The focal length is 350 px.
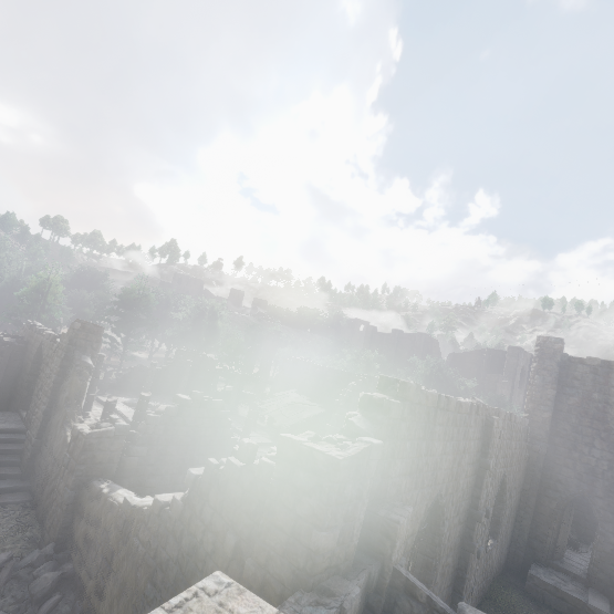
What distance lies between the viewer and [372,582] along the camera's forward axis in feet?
20.2

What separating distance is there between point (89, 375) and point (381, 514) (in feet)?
47.1

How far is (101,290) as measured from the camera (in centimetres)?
5902

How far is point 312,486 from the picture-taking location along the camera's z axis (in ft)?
18.2

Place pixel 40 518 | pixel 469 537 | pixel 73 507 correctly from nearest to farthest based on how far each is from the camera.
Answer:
pixel 73 507 → pixel 469 537 → pixel 40 518

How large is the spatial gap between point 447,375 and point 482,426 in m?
26.4

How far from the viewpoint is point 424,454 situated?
29.1ft

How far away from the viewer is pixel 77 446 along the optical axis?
1164cm

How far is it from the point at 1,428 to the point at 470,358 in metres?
53.5

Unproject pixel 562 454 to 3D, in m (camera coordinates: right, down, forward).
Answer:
(13.99, 8.16, 19.37)

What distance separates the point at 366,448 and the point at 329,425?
17.7 metres

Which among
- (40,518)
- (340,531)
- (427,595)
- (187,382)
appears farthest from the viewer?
(187,382)

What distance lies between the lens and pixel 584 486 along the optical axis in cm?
1843

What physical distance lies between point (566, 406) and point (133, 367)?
1296 inches

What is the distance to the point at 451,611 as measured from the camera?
21.1ft

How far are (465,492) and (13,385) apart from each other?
24828 millimetres

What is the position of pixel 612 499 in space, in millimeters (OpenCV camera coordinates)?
(15308, 9745, 17670)

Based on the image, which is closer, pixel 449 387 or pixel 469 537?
pixel 469 537

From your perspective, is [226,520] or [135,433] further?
[135,433]

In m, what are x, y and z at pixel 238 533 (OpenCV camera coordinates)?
(-1.35, 4.49, 6.68)

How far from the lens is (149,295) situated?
40.9m

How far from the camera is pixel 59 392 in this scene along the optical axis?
605 inches

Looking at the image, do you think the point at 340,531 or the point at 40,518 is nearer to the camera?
the point at 340,531
